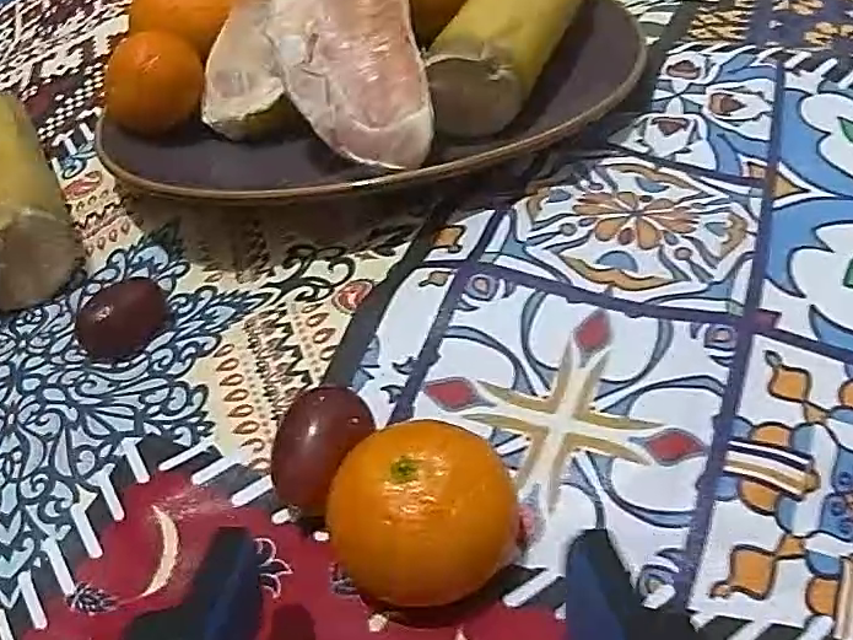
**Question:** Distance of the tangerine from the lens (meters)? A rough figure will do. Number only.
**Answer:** 0.12

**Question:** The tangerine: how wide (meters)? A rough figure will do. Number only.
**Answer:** 0.03

